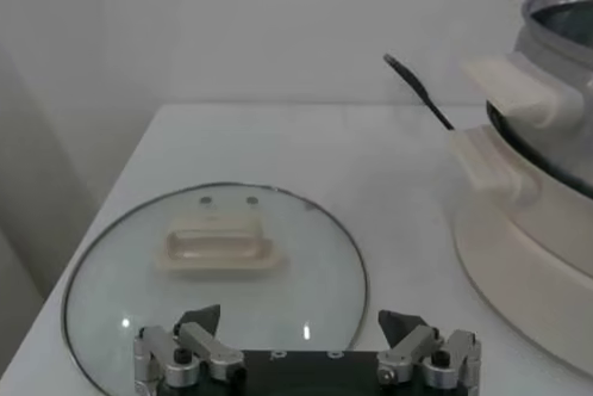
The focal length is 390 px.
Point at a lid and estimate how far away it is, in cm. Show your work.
Position in the image: (236, 246)
Edges: (63, 329), (354, 242)
Apparent span = sqrt((354 - 63)^2 + (329 - 242)^2) = 304 px
Actual span: about 27.9 cm
Distance from the camera = focal length * actual span / apparent span = 390 * 27.9 / 304 = 35.8 cm
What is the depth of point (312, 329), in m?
0.33
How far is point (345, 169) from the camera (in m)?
0.51
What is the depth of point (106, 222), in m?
0.43
